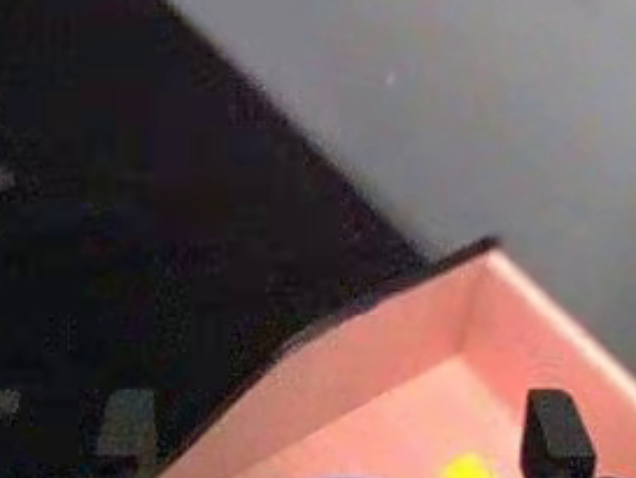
point (x=453, y=19)/point (x=294, y=257) closer to camera: Point (x=453, y=19)
depth order point (x=278, y=409) vs point (x=189, y=239) - farther: Point (x=189, y=239)
lens-to-point (x=50, y=437) distance: 402 mm
point (x=154, y=297) observed depth: 461 mm
point (x=383, y=29) camera depth: 461 mm
